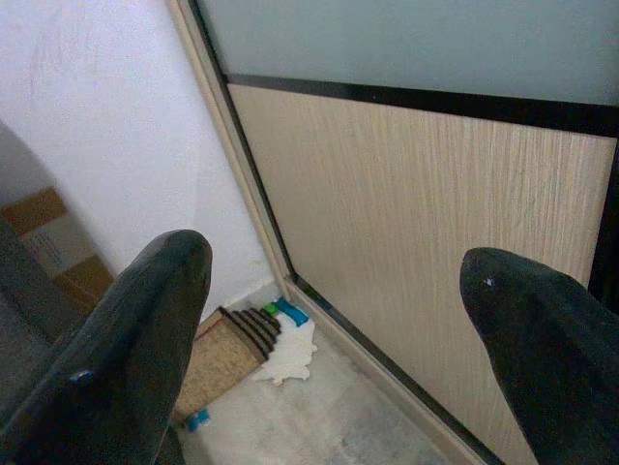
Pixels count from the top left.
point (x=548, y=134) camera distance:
290 mm
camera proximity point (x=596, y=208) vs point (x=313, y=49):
Point (x=596, y=208)
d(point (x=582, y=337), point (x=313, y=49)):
507 mm
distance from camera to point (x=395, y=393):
798 mm
